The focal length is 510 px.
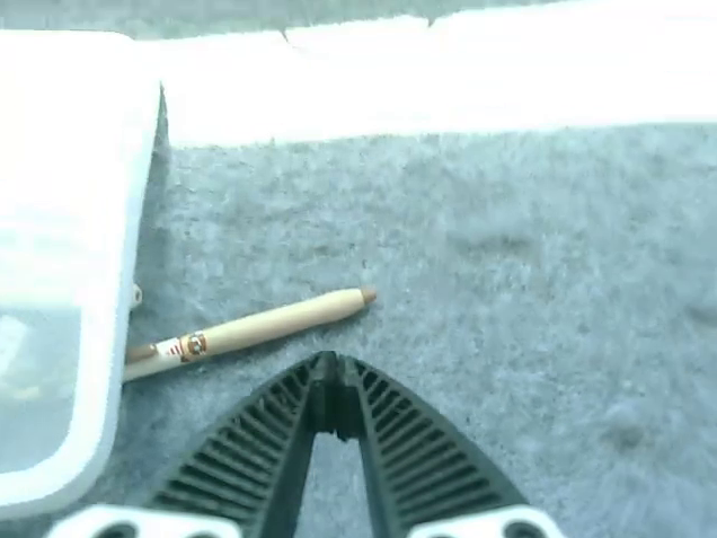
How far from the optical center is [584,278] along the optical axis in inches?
8.20

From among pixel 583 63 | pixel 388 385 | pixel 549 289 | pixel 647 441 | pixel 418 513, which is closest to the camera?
pixel 418 513

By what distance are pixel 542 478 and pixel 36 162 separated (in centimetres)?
26.2

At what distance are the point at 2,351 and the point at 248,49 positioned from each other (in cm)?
17.9

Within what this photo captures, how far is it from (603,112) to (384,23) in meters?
0.118

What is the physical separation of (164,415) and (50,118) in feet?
0.535

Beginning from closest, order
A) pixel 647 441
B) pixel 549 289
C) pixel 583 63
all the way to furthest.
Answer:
pixel 647 441, pixel 549 289, pixel 583 63

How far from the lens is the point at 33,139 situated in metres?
0.253

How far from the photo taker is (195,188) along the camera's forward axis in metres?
0.236

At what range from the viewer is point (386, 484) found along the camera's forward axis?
86 mm

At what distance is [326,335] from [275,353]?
21 mm

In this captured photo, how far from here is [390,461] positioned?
0.091 metres

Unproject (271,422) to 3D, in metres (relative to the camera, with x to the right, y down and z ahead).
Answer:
(-0.017, 0.030, 0.101)

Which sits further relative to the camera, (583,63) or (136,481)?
(583,63)

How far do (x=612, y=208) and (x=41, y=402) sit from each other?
0.249 meters

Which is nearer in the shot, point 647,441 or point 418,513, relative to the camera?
point 418,513

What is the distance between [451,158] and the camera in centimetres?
23.3

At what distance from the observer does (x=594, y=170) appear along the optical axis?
22.7cm

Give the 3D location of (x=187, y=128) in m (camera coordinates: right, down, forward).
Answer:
(-0.082, -0.068, 0.248)

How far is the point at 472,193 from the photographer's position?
22.6 cm

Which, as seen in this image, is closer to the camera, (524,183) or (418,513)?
(418,513)

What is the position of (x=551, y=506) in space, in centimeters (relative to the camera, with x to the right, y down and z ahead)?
(6.8, 8.3, 17.7)

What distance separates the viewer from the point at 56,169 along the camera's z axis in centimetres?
24.5
